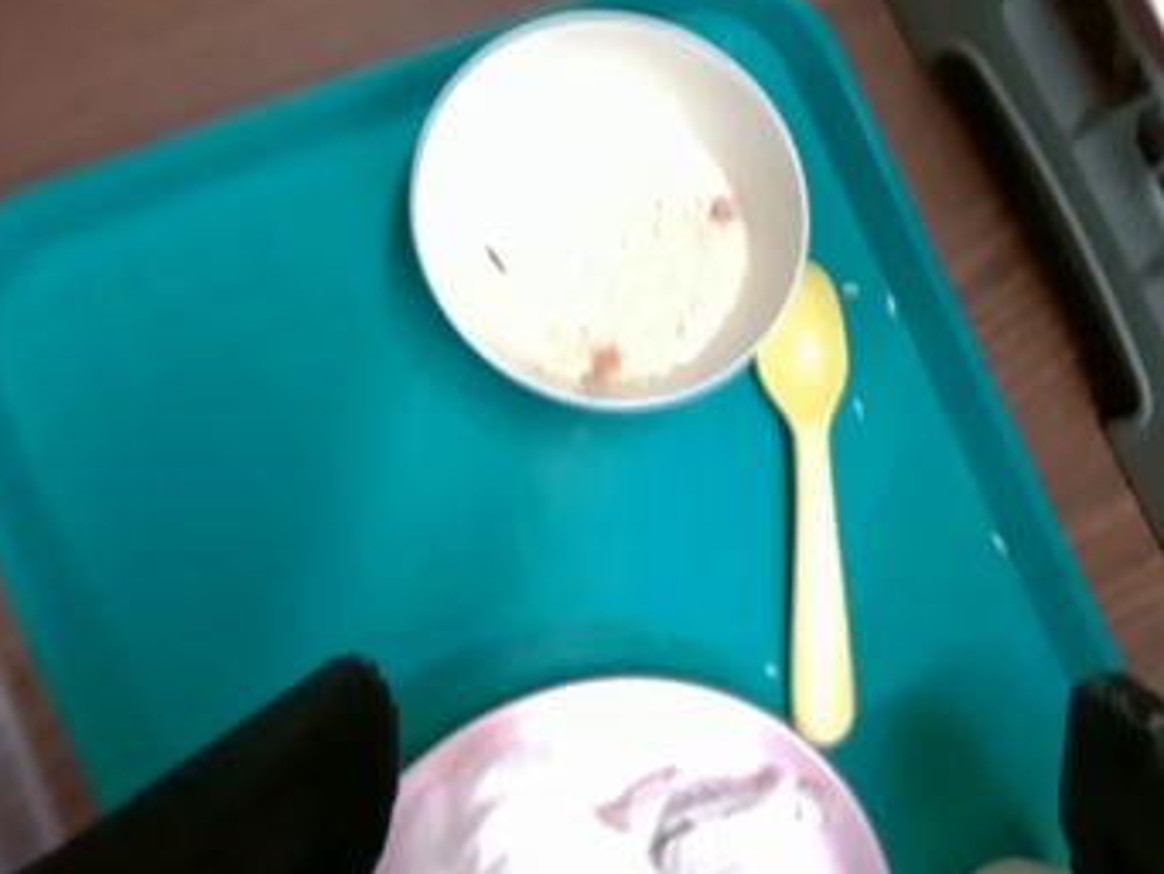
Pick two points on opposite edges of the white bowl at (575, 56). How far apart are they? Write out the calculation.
True span: about 12.2 cm
Opposite edges: (609, 11), (609, 407)
Span in pixels = 407 - 11 = 396 px
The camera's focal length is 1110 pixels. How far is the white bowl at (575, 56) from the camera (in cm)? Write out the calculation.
Depth = focal length * true span / span in pixels = 1110 * 12.2 / 396 = 34.2 cm
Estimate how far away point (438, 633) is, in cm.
34.6
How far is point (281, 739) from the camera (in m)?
0.075
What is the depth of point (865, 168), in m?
0.395
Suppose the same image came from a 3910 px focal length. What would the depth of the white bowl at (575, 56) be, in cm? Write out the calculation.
Depth = focal length * true span / span in pixels = 3910 * 12.2 / 396 = 120.5 cm
